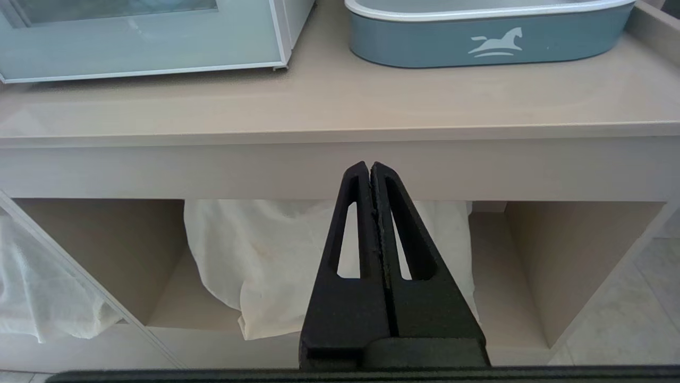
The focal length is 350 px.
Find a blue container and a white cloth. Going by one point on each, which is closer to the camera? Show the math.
Blue container: at (411, 33), depth ≈ 37.7 cm
White cloth: at (256, 238), depth ≈ 61.8 cm
Compare the depths: 37.7 < 61.8
Answer: blue container
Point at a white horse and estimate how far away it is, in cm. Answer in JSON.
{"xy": [503, 43], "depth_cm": 37.4}
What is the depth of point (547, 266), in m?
0.635
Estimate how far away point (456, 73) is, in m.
0.390
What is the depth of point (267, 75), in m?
0.423
